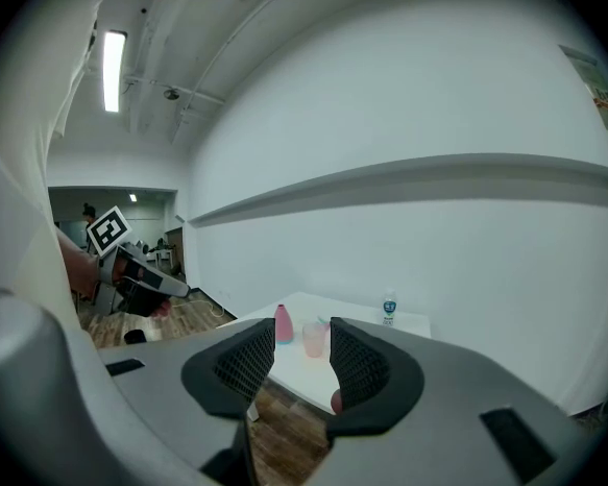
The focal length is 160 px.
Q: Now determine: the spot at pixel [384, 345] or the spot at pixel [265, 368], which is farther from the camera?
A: The spot at pixel [265, 368]
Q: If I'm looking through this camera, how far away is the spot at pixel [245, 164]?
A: ~51.1 inches
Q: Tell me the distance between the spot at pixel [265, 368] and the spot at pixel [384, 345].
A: ~3.1 inches
